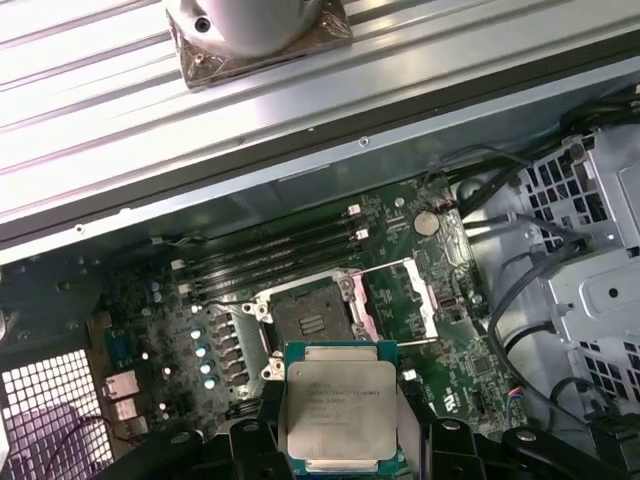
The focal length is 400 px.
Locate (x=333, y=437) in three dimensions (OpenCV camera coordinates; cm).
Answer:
(0.6, 7.5, 15.3)

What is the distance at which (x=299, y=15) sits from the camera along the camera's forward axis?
33.4 centimetres

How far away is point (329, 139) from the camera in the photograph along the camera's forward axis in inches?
7.20

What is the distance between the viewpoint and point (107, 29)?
372 mm

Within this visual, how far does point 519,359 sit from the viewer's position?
0.331 metres

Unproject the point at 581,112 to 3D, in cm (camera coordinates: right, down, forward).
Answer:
(17.7, -8.9, 26.3)

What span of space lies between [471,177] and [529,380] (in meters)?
0.178

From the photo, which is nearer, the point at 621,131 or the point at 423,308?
the point at 621,131

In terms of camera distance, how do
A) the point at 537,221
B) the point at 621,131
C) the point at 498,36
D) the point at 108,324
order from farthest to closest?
the point at 498,36 > the point at 537,221 > the point at 108,324 > the point at 621,131

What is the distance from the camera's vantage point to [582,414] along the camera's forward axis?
32.7cm

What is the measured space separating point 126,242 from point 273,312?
122 millimetres

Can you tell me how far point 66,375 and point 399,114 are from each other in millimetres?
266

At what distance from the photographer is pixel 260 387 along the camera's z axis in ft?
1.049

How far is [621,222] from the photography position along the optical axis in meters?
0.246

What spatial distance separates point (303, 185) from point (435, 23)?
0.757 feet

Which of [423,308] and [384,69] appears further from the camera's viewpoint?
[384,69]

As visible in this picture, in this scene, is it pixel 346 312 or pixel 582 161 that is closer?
pixel 582 161

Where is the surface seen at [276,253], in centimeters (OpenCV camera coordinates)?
(-3.4, 0.7, 32.7)

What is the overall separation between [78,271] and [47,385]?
73mm

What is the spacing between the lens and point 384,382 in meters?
0.154

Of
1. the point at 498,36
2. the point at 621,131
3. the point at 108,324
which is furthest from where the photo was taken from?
the point at 498,36

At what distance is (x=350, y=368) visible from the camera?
15.5 centimetres

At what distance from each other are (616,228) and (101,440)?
0.374 m
